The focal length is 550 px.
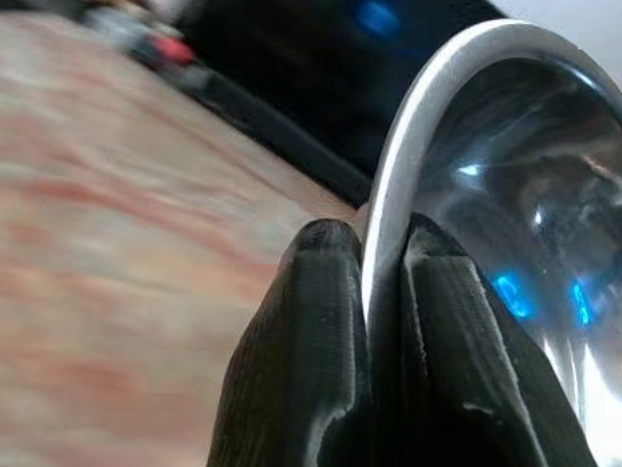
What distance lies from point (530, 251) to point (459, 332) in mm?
122

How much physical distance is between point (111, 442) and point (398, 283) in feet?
0.797

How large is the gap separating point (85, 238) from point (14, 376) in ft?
0.455

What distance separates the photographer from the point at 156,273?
0.411 m

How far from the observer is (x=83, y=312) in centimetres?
33.5

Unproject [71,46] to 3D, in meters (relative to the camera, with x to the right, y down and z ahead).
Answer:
(-0.362, -0.283, 0.813)

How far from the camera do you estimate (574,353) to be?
182 mm

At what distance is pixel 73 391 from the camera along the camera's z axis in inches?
11.21

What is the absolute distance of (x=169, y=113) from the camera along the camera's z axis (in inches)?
32.21

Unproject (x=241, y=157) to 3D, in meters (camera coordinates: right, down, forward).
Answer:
(-0.104, -0.115, 0.821)

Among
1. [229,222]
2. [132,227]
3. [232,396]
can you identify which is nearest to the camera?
[232,396]

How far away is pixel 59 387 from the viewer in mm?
282

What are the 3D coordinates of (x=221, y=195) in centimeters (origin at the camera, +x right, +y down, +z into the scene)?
(-10.0, -4.3, 61.3)

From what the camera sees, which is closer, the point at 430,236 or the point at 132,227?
the point at 430,236

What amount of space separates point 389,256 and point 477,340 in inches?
0.81

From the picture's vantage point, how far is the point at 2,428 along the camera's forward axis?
24.8 centimetres

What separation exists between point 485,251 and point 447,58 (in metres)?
0.081

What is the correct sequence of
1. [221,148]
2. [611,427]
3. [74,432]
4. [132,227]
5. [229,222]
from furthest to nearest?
[221,148] > [229,222] > [132,227] > [74,432] > [611,427]

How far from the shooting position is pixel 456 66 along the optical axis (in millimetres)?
101

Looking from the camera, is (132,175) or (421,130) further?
(132,175)

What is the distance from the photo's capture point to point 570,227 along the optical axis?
175 mm

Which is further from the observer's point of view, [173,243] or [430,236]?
[173,243]

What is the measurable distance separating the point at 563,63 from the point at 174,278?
0.338 metres
